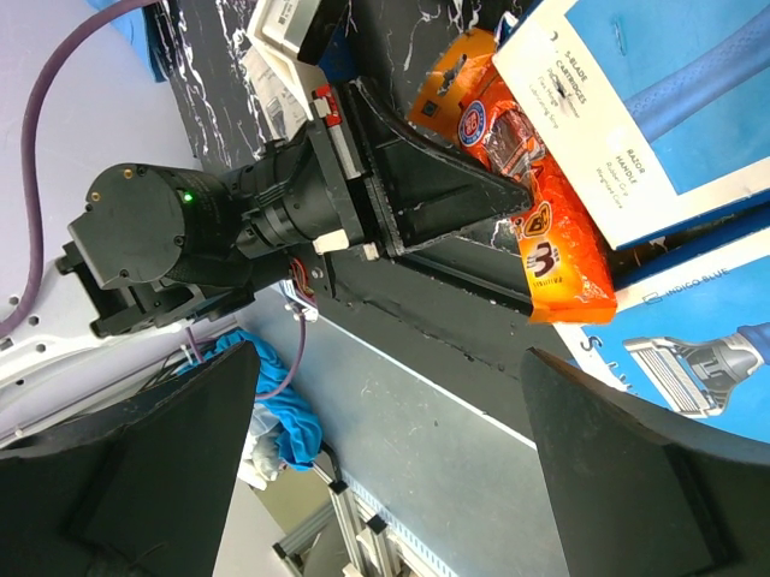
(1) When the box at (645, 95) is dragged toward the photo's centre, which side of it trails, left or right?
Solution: right
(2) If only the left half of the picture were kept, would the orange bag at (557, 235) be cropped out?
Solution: yes
